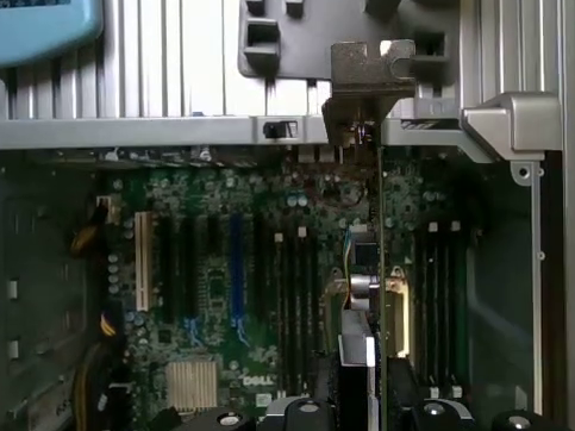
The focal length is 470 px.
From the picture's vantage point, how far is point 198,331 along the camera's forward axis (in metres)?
0.431

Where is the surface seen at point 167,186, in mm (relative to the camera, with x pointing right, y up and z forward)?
(-107, 26, 427)

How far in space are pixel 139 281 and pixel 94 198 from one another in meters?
0.084

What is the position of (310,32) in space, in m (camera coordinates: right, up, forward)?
(0.021, 0.171, 0.430)

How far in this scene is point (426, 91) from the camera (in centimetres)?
43.3

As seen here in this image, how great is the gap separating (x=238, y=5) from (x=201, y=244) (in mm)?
226

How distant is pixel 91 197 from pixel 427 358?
332 mm

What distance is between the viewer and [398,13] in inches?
16.73

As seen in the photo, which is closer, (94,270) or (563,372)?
(563,372)

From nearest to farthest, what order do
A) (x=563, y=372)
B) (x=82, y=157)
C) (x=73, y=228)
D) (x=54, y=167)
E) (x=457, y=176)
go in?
(x=563, y=372)
(x=82, y=157)
(x=54, y=167)
(x=73, y=228)
(x=457, y=176)

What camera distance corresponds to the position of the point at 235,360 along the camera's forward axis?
1.413ft

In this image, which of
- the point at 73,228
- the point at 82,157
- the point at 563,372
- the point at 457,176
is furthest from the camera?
the point at 457,176

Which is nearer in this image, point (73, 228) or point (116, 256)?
point (73, 228)

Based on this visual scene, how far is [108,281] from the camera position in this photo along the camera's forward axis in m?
0.431

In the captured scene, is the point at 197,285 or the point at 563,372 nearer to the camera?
the point at 563,372

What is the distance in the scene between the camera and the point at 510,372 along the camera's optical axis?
1.060 ft

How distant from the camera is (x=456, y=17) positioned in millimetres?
424

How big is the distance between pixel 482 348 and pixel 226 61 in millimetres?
343

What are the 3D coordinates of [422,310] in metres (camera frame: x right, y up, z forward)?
(0.122, -0.086, 0.422)

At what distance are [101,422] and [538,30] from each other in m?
0.517

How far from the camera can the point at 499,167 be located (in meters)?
0.324

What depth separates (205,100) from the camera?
0.441 metres

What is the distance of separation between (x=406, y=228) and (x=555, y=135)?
0.174 metres
